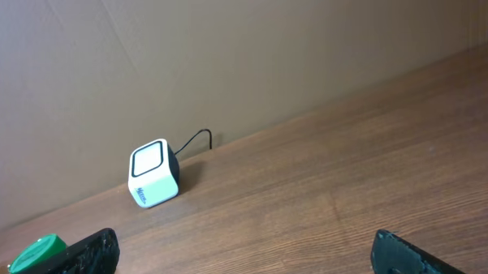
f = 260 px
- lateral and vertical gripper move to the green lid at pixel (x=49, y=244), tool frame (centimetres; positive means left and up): [+28.2, -21.4]
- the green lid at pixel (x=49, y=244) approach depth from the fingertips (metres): 0.208
